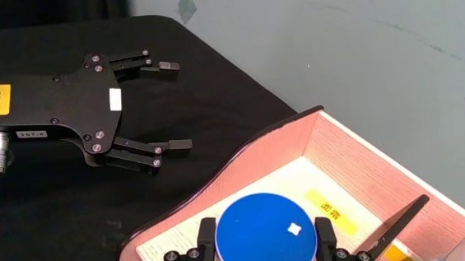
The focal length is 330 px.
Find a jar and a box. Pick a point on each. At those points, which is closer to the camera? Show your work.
Jar: at (263, 239), depth ≈ 14.7 cm
Box: at (351, 167), depth ≈ 27.5 cm
Comparison: 14.7 < 27.5
Answer: jar
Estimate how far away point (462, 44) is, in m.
0.327
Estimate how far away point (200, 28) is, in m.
0.674
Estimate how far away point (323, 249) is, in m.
0.142
